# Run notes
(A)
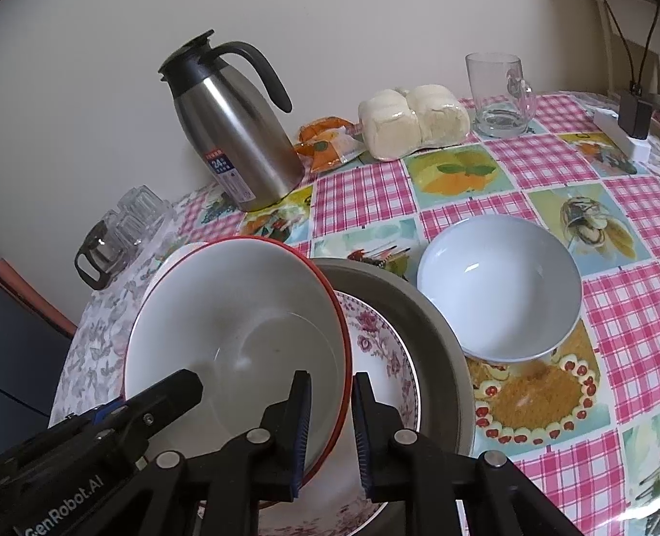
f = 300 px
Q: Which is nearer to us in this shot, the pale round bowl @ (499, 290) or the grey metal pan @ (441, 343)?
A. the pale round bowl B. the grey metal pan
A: B
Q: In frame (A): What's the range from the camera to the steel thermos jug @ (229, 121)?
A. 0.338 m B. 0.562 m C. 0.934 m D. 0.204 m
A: A
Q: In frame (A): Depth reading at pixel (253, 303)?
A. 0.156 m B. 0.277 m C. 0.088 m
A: A
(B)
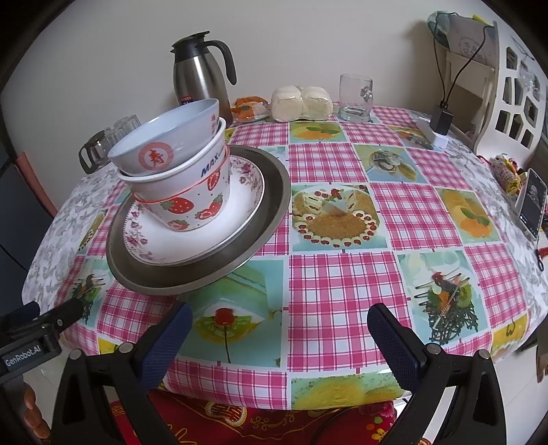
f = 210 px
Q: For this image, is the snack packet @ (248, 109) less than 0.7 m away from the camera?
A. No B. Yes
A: B
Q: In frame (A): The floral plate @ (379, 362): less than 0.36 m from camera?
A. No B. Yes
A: B
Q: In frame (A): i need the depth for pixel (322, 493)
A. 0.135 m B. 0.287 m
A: A
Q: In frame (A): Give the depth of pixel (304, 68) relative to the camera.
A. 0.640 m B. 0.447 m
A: B
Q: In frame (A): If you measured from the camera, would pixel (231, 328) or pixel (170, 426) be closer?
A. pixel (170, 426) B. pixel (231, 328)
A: A
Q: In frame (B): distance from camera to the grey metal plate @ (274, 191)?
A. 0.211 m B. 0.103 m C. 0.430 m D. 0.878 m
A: A
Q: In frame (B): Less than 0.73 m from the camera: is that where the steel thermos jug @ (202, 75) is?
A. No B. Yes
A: B
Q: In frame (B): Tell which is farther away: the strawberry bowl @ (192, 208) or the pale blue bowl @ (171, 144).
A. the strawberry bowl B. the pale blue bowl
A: A
